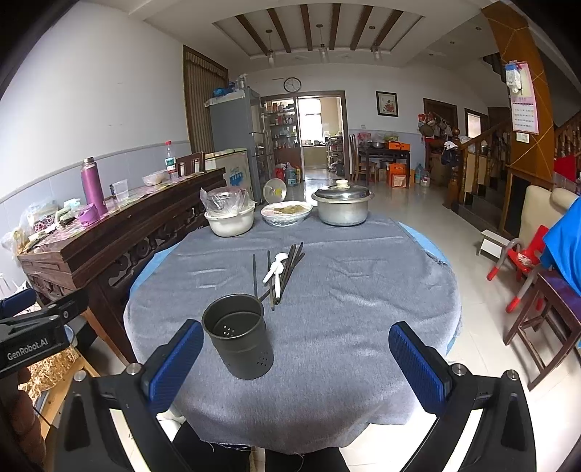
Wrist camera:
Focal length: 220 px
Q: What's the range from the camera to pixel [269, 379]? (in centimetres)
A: 28
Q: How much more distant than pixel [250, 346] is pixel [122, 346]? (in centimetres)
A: 21
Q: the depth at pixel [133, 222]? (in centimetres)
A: 54
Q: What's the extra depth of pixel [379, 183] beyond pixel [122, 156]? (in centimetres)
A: 281
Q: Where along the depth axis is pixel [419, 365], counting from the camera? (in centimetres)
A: 7
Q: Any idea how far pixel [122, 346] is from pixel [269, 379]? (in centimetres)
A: 50
